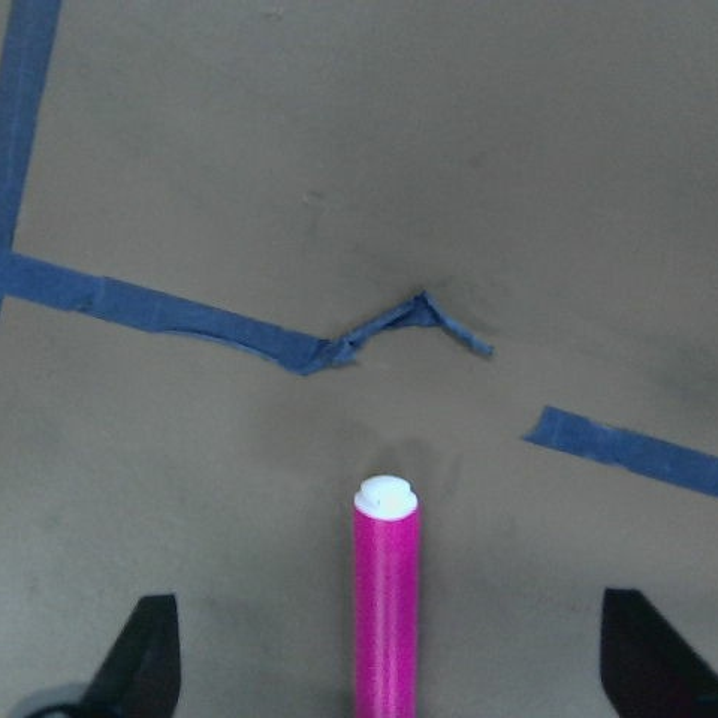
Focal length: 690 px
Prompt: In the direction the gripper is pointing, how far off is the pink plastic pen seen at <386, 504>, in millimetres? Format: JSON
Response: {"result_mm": 7}

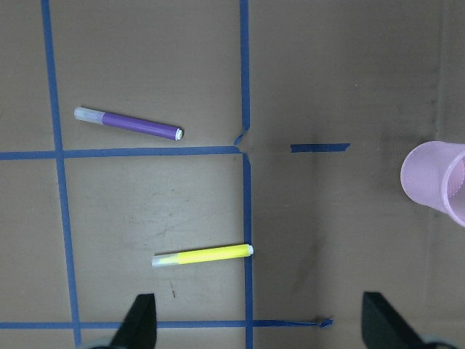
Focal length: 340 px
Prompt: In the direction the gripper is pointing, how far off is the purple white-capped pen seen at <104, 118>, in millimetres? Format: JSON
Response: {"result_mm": 267}

